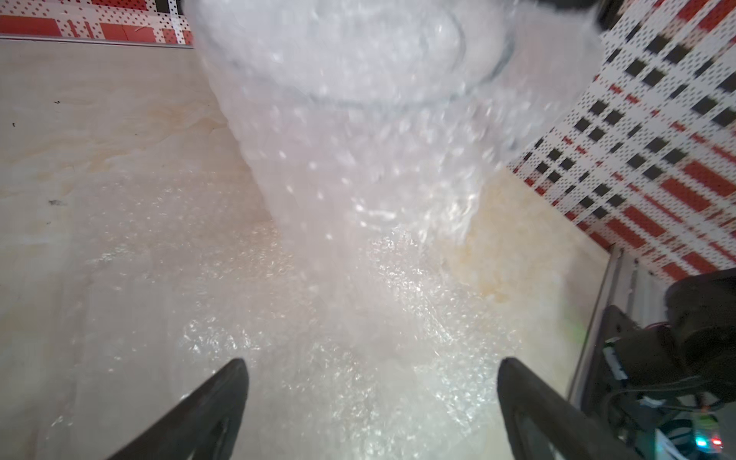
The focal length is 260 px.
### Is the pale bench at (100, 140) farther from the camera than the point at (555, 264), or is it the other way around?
the point at (555, 264)

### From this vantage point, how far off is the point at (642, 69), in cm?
about 43.2 centimetres

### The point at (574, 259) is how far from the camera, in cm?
about 44.1 centimetres

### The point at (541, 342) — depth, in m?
about 0.306 metres

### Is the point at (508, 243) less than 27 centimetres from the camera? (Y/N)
N

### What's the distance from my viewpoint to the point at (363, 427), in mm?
about 196 millimetres

